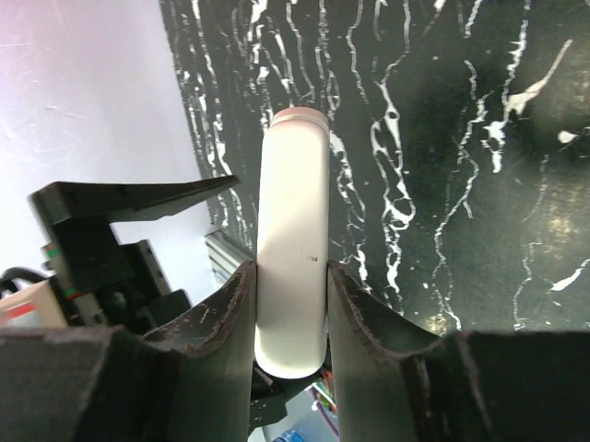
depth separation the spot at pixel (314, 199) to the spot at pixel (7, 122): 12 inches
3D distance between the spot at pixel (215, 328) and the spot at pixel (7, 122): 20 inches
farthest of the spot at pixel (215, 328) and the spot at pixel (362, 31): The spot at pixel (362, 31)
measured depth of the spot at pixel (428, 180): 9 inches
the spot at pixel (306, 166)/the spot at pixel (86, 71) closer to camera: The spot at pixel (306, 166)
